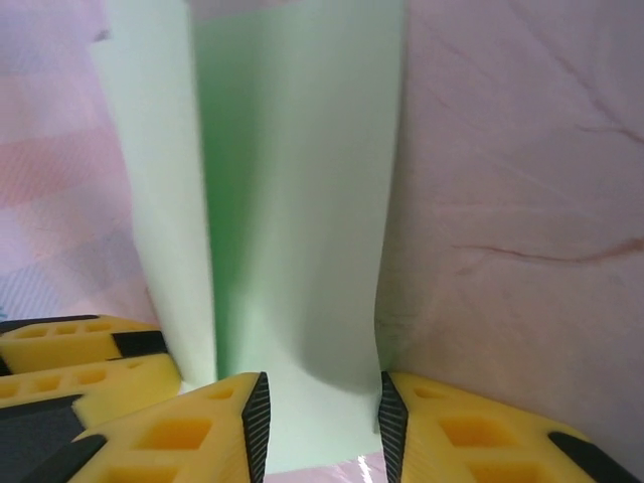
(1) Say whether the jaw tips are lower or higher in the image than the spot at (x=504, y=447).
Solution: Higher
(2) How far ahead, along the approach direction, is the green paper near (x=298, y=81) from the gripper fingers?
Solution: Around 1 centimeter
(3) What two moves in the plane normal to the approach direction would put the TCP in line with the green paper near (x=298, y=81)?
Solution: 1 centimeter left and 7 centimeters up
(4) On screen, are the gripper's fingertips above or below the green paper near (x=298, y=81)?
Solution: Below
